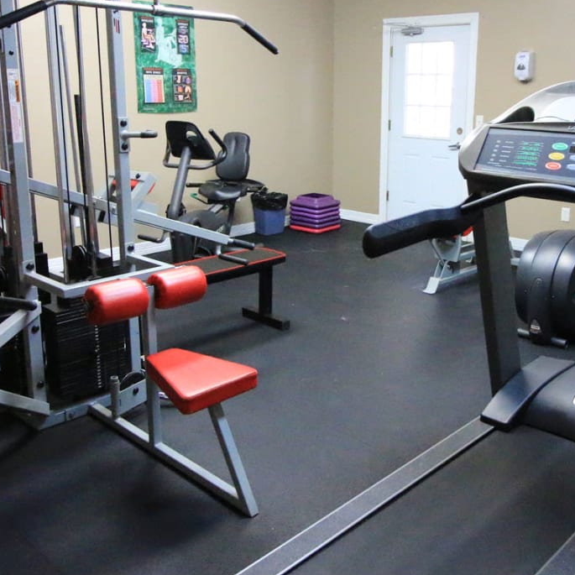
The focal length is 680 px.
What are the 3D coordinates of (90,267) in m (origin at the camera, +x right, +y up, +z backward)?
(-0.84, 0.09, -2.95)

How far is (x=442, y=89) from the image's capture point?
5951 millimetres

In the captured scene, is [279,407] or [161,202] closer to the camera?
[279,407]

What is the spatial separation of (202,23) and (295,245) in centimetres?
202

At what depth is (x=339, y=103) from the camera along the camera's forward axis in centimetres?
683

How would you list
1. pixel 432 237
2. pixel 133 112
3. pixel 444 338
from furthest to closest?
pixel 133 112, pixel 444 338, pixel 432 237

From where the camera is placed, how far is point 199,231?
328 centimetres

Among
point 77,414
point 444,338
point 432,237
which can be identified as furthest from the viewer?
point 444,338

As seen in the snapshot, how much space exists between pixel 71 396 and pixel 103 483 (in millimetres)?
589

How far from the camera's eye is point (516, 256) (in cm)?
546

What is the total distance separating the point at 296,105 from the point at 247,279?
2.34 metres

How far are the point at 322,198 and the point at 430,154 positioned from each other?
1.09 metres

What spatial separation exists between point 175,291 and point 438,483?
1.13m

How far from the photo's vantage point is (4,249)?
315 centimetres

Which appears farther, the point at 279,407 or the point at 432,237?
the point at 279,407

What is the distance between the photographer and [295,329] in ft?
13.1

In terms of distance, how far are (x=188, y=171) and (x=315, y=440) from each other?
2989 mm

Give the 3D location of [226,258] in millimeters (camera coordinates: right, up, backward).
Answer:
(-302, 147, -3394)

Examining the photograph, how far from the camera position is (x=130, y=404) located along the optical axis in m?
2.98

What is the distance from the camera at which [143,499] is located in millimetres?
2423

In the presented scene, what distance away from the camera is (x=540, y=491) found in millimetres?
1999

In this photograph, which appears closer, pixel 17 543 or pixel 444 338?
pixel 17 543

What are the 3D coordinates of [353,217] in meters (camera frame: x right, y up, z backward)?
(0.68, 0.72, -6.95)
